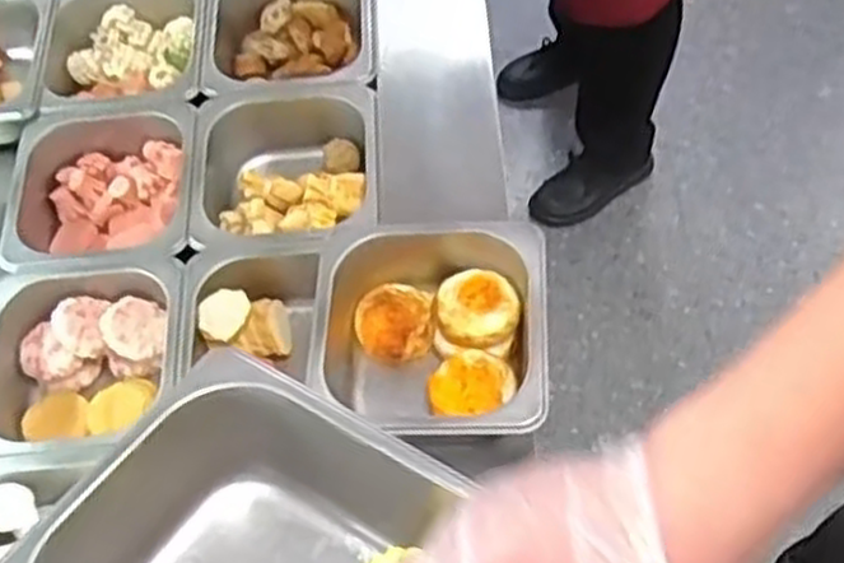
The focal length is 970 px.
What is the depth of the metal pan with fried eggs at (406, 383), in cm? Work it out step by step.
Endpoints: (318, 331), (548, 331)
Actual span ≈ 16.7 cm
Span in the image = 548 − 318 = 230 px
Distance from the camera = focal length × actual span / span in the image = 970 × 16.7 / 230 = 70.4 cm
